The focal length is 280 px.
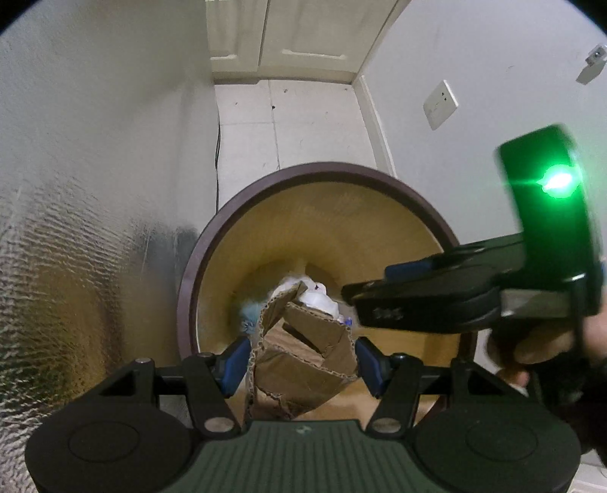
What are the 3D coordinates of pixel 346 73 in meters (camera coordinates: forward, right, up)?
(0.811, 0.155, 0.721)

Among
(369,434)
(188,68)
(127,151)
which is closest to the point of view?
(369,434)

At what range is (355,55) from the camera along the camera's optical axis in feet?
2.36

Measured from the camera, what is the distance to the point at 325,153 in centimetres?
80.4

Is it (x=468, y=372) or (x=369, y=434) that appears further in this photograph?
(x=468, y=372)

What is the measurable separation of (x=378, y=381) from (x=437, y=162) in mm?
643

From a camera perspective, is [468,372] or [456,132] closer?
[468,372]

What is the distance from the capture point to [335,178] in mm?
218

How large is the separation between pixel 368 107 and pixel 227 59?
488 millimetres

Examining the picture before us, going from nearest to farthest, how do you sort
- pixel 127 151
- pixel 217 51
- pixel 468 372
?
1. pixel 468 372
2. pixel 127 151
3. pixel 217 51

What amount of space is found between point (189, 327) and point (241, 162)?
2.234 ft

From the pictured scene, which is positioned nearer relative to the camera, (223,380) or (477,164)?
(223,380)

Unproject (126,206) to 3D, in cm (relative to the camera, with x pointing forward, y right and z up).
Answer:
(18.0, -13.3, 5.3)

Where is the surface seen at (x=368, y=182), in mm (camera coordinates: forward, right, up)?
(223, 54, 78)

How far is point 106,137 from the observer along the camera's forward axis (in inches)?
5.44

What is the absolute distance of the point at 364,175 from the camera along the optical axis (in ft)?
0.71

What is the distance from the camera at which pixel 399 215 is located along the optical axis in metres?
0.25

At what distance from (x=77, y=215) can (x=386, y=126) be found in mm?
853

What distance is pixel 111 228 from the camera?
0.16 metres

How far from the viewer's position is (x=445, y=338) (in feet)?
0.81

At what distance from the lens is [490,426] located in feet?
0.16

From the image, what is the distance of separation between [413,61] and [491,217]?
466mm

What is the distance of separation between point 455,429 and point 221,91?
1007 mm
